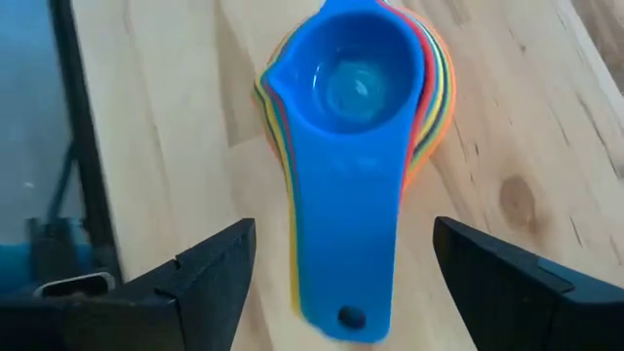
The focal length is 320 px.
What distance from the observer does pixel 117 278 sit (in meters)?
0.214

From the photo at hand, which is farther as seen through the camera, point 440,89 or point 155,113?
point 155,113

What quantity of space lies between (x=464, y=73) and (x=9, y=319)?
0.200 meters

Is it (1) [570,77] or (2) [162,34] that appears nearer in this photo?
(1) [570,77]

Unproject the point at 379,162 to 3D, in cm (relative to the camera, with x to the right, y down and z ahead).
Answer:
(2.2, -0.5, 11.4)

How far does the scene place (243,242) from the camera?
9.1cm

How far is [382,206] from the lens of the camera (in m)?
0.112

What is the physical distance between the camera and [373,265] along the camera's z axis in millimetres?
114

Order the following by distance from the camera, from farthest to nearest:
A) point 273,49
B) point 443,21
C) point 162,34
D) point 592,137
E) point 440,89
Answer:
1. point 162,34
2. point 273,49
3. point 443,21
4. point 592,137
5. point 440,89

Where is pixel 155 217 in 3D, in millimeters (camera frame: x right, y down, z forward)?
(-113, 29, 217)

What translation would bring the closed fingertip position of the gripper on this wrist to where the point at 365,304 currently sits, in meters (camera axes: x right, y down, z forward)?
(0.006, 0.028, 0.006)

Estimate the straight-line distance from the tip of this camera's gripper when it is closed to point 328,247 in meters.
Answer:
0.013

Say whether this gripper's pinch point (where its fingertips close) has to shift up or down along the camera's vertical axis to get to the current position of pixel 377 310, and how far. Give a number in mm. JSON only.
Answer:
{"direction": "down", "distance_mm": 30}

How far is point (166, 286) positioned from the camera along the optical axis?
2.41 inches

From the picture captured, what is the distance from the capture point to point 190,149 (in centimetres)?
21.7

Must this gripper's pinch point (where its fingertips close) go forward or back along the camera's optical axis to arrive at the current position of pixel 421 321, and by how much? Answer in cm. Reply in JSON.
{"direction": "forward", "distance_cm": 6.1}

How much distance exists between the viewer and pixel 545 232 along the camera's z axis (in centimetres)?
16.1

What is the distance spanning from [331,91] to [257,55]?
108mm

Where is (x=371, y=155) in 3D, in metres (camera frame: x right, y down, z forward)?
(0.019, -0.007, 0.115)

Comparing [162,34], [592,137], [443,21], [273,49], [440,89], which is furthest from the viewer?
[162,34]

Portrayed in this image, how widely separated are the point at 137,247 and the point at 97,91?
12.7cm

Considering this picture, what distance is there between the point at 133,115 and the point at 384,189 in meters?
0.207

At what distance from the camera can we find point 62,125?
0.247m

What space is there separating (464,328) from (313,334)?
83 millimetres

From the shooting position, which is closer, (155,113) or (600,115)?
(600,115)

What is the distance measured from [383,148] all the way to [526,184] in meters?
0.101

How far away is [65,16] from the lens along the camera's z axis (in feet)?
0.857
